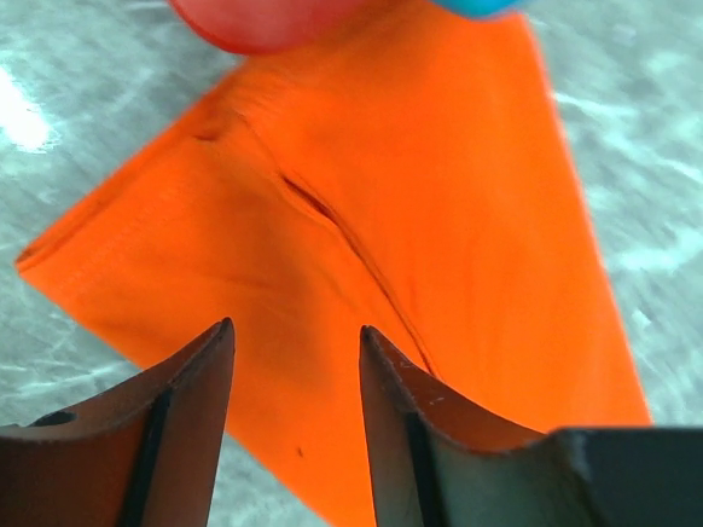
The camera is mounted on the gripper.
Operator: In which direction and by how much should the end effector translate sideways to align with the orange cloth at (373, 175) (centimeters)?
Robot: right: 3 cm
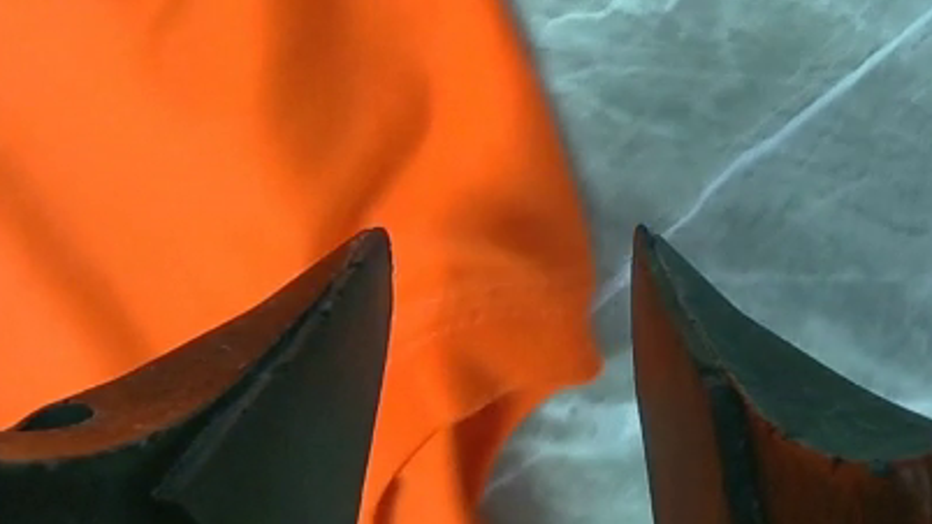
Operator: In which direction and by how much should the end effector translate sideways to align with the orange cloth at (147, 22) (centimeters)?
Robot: left: 7 cm
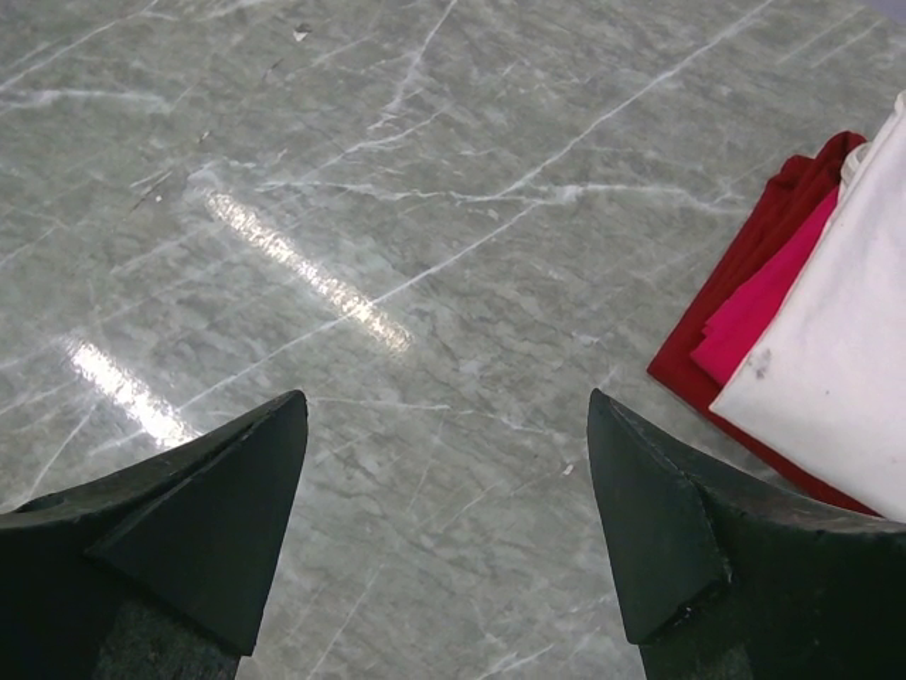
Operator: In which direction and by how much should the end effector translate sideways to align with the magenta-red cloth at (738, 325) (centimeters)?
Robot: right: 17 cm
